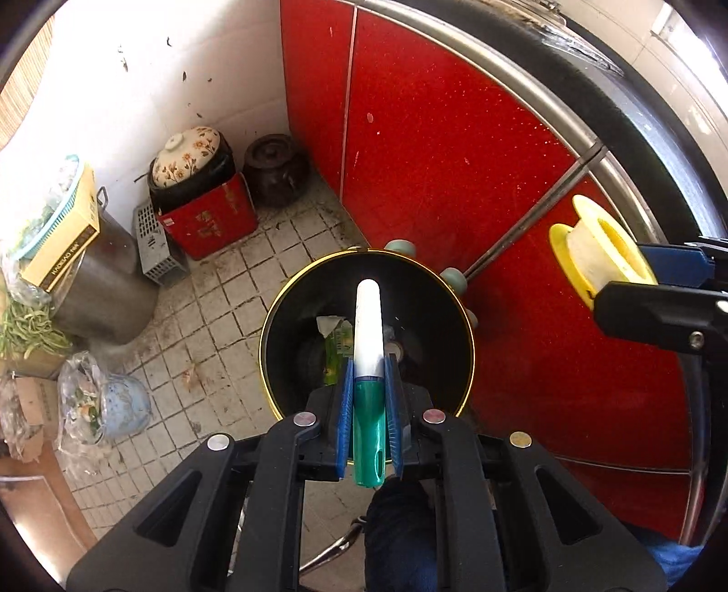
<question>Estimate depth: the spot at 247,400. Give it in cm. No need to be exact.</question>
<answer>71 cm</answer>
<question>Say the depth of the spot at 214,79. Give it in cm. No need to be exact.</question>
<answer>52 cm</answer>
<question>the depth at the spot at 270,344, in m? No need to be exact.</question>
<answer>0.29 m</answer>
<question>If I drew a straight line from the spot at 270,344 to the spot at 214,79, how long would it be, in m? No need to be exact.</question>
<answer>0.76 m</answer>
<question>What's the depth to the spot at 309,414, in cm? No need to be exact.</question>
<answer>8 cm</answer>
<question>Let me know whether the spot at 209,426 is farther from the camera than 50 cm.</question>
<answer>Yes</answer>
